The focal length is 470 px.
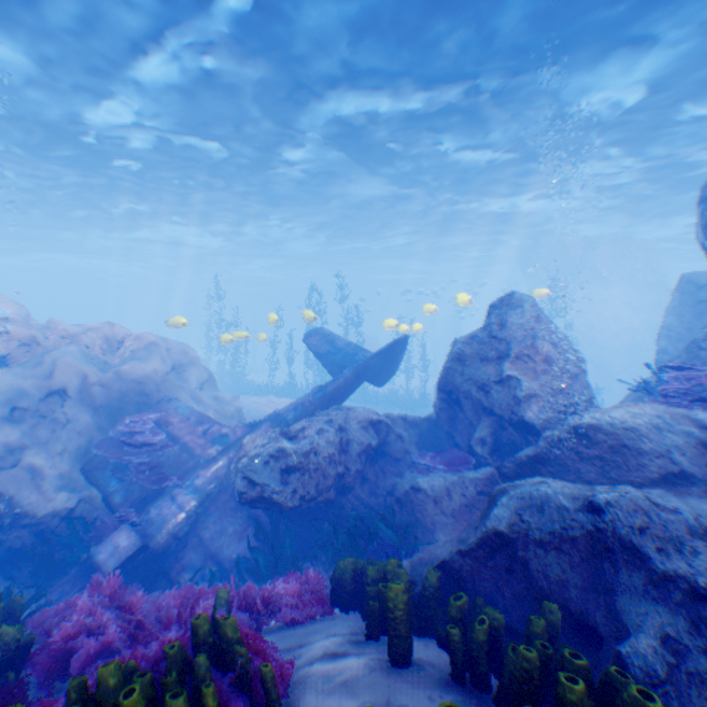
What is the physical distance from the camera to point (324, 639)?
14.6 ft

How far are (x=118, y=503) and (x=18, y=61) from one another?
46.8 ft

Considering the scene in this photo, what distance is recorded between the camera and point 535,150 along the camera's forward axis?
21592 millimetres

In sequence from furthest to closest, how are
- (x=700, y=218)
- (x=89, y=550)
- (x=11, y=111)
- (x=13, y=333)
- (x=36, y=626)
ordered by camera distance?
(x=11, y=111) → (x=13, y=333) → (x=700, y=218) → (x=89, y=550) → (x=36, y=626)

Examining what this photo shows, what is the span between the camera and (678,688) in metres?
3.70

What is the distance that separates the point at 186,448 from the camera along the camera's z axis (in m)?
10.4

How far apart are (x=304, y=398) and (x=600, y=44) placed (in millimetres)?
13131

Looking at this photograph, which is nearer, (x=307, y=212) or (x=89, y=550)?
(x=89, y=550)

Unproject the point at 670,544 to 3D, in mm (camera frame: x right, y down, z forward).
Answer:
(2607, 1567, 4339)

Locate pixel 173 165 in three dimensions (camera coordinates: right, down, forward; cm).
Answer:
(-935, -969, 2284)

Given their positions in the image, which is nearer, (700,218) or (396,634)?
(396,634)

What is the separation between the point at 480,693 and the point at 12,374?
455 inches

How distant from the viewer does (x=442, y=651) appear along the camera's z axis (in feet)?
14.3

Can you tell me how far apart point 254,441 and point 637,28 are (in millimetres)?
14786

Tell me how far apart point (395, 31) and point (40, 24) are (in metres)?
9.96

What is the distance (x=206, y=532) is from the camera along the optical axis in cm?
936

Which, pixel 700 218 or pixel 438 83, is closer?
pixel 700 218

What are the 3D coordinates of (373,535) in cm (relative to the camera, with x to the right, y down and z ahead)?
(25, 276, 748)

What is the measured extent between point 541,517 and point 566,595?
65 centimetres

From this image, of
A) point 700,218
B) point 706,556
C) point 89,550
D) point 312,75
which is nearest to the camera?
point 706,556

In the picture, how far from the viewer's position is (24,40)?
12466mm

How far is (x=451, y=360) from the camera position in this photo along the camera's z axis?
32.7 feet

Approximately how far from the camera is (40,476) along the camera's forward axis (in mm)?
9525
